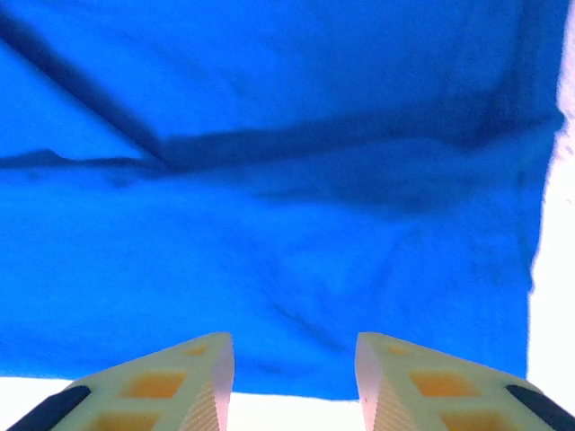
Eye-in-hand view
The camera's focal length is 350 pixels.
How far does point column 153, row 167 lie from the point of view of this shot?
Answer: Approximately 16.3 centimetres.
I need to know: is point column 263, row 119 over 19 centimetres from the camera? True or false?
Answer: False.
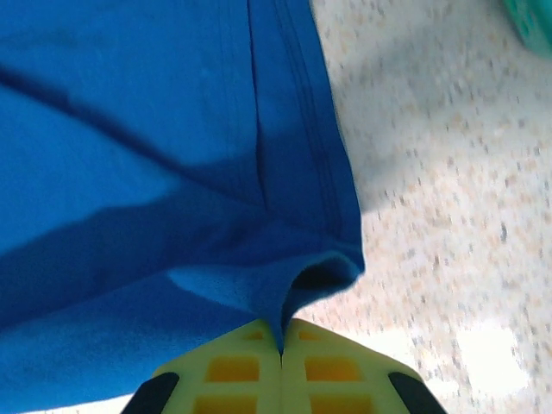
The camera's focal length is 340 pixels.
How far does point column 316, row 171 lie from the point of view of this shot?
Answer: Approximately 17.9 centimetres.
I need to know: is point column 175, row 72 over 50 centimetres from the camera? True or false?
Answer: False.
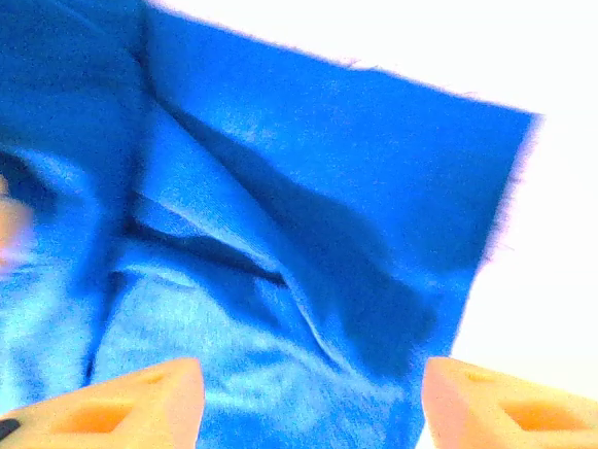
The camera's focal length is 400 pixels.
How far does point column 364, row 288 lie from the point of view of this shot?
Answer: Approximately 14.5 centimetres.
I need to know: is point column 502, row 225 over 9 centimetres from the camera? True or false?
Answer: True.
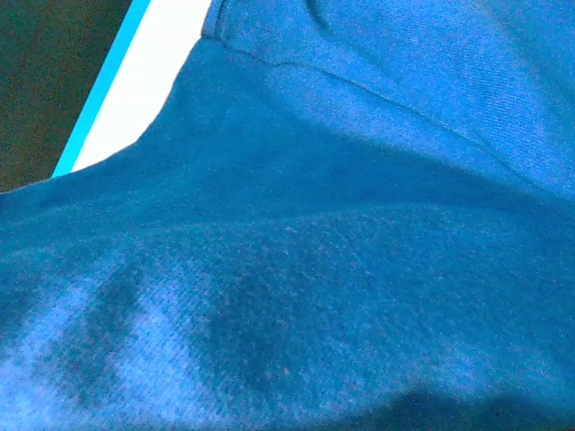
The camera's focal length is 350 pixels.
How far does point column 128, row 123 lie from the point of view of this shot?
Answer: Approximately 29.8 centimetres.
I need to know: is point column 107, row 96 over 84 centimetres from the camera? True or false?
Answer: False.
